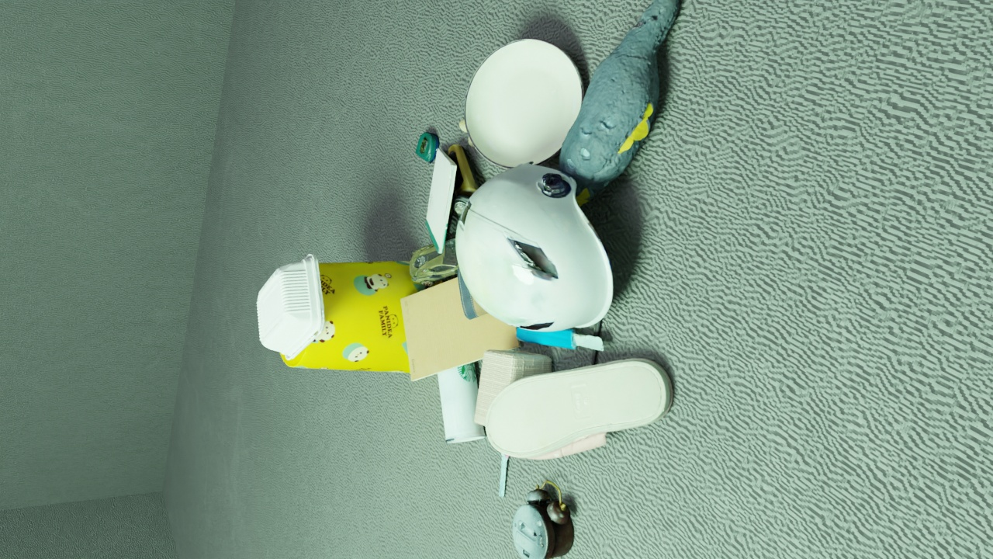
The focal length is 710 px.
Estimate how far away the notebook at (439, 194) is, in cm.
125.9
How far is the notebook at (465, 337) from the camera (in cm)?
118.4
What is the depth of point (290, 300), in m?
1.146
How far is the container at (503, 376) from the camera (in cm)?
106.1
